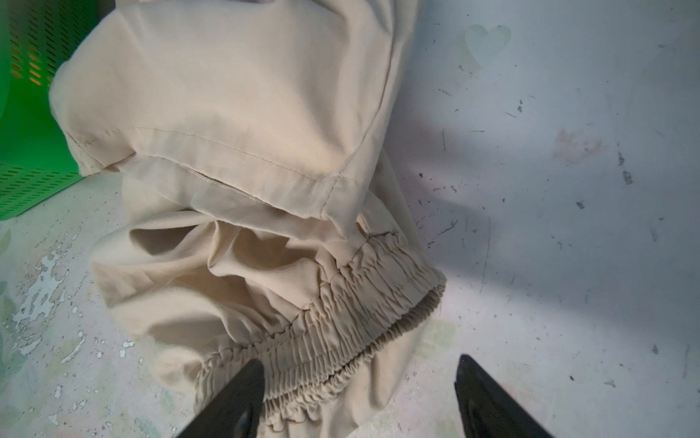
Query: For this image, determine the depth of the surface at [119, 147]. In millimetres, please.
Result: 210 millimetres
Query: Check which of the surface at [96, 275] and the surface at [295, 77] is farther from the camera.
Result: The surface at [96, 275]
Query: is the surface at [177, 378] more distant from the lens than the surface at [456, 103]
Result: No
